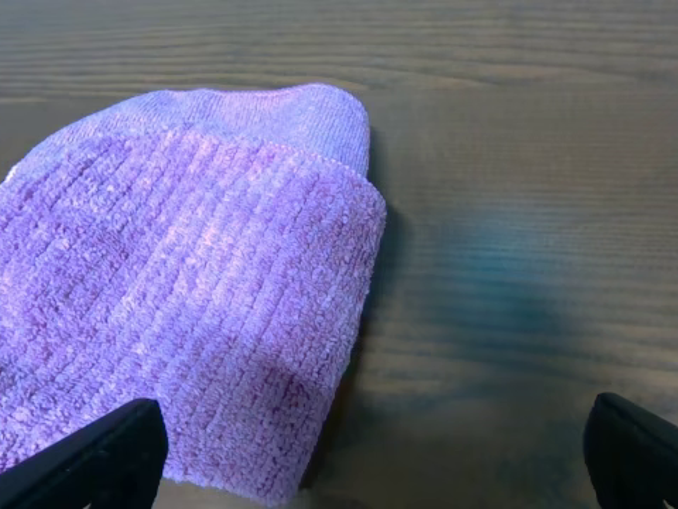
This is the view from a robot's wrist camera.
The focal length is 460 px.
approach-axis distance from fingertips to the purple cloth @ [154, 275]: 2.7 inches.
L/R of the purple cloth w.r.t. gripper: Left.
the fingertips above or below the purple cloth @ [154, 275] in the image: Below.
